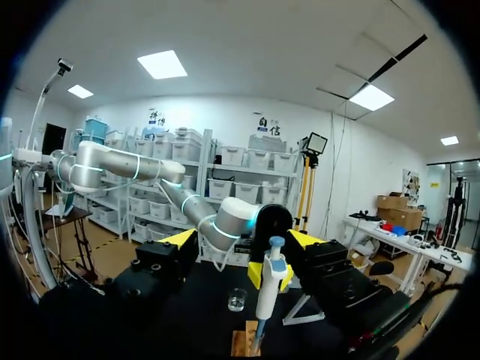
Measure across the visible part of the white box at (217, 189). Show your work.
Actual size: about 24.8 cm
Edges: (209, 188), (230, 191)
Size in pixels = sqrt((230 - 209)^2 + (191 - 188)^2) = 21 px
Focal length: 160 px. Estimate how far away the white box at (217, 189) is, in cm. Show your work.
Depth = focal length * actual size / size in pixels = 160 * 24.8 / 21 = 189.0 cm
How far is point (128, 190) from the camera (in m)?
1.897
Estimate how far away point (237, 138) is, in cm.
243.2
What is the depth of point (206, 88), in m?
2.303
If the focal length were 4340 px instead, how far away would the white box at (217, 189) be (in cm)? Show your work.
Depth = focal length * actual size / size in pixels = 4340 * 24.8 / 21 = 5125.3 cm
